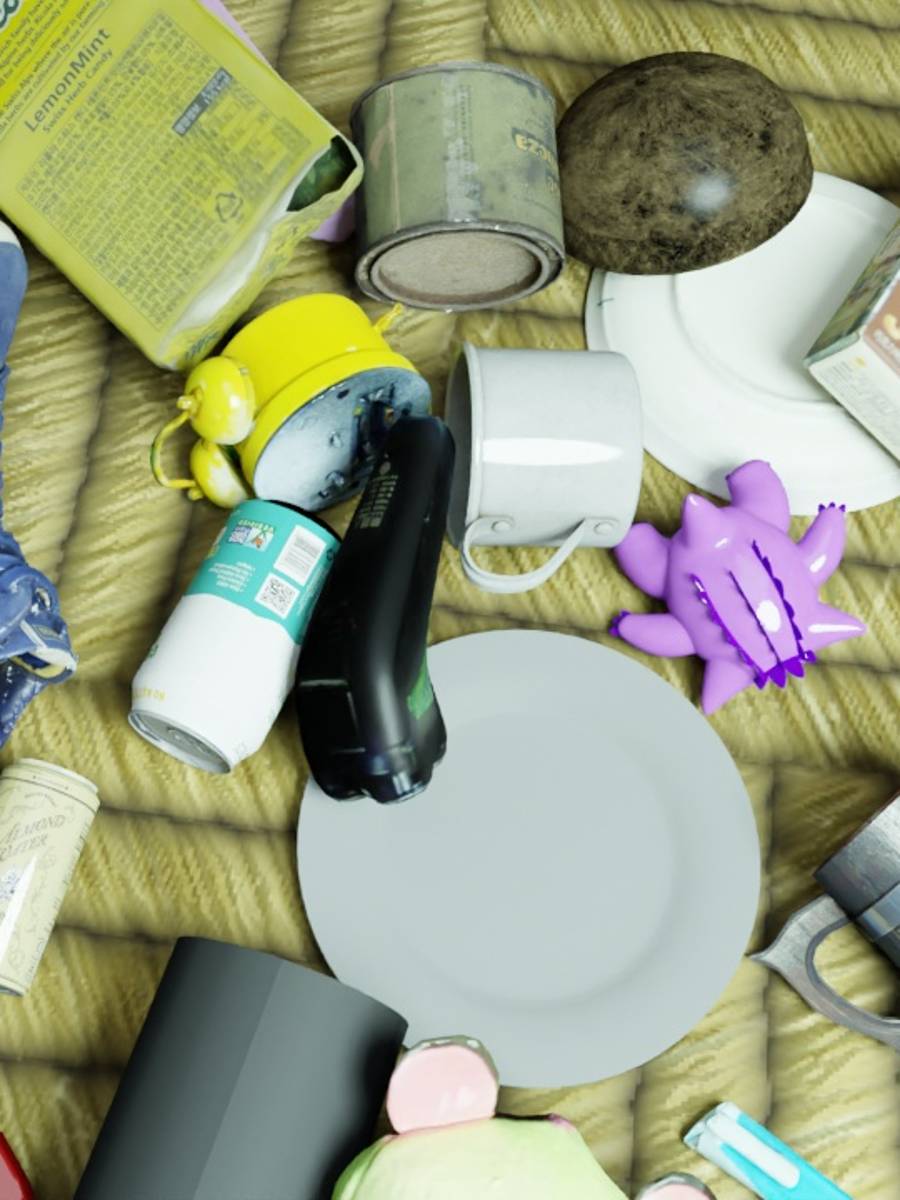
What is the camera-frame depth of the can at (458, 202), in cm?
65.5
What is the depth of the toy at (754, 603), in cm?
61.5
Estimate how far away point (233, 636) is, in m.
0.569
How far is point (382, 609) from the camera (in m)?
0.556
